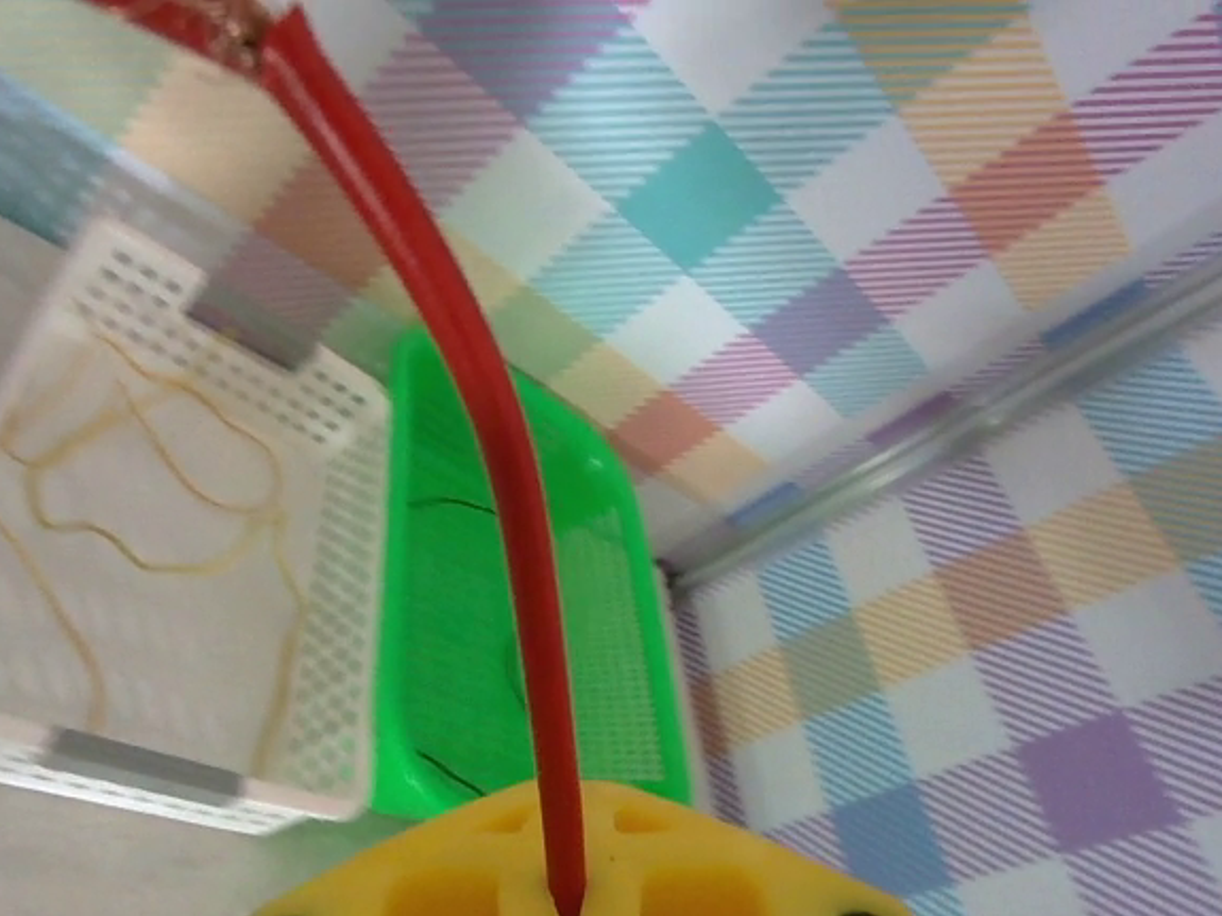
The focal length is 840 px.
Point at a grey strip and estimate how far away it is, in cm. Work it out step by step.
Pixel: (77, 753)
Edge pixels: (49, 746), (241, 794)
Size in the image = √((241 - 49)² + (794 - 746)²) = 198 px
True size ≈ 7.7 cm
Distance = focal length · true size / size in the image = 840 · 7.7 / 198 = 32.7 cm
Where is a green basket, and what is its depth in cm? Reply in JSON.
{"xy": [451, 732], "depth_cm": 57.0}
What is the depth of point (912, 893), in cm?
70.0
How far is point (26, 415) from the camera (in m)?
0.449
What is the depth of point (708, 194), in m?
0.582
